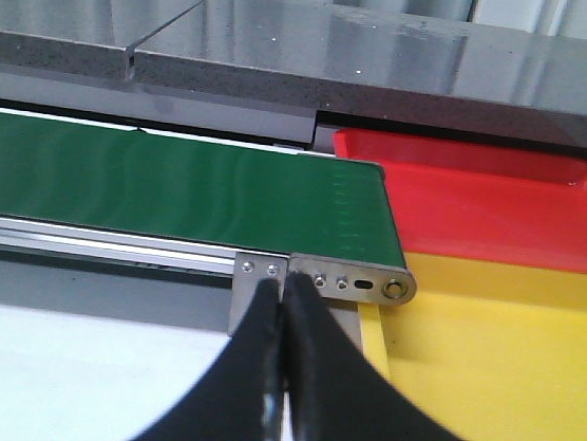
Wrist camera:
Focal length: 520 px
Q: Checking: how far is the green conveyor belt at 158,182 from my camera right now?
[A] 38.4 cm [B] 8.7 cm [C] 18.2 cm
A: [A] 38.4 cm
Q: how far the yellow tray at 506,347 from gripper fingers
[A] 20.3 cm [B] 47.2 cm [C] 31.0 cm [D] 13.4 cm
A: [C] 31.0 cm
Q: Sideways adjustment for the green conveyor belt at 158,182?
[A] 9.5 cm to the left [B] 9.5 cm to the right
A: [A] 9.5 cm to the left
